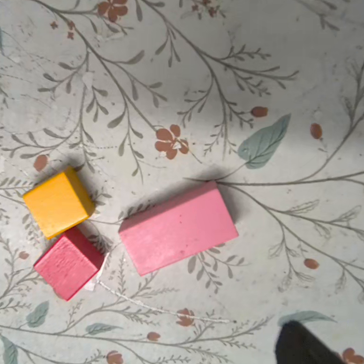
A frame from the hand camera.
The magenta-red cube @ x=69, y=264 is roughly 31 millimetres across.
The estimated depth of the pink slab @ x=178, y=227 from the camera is 172 millimetres.
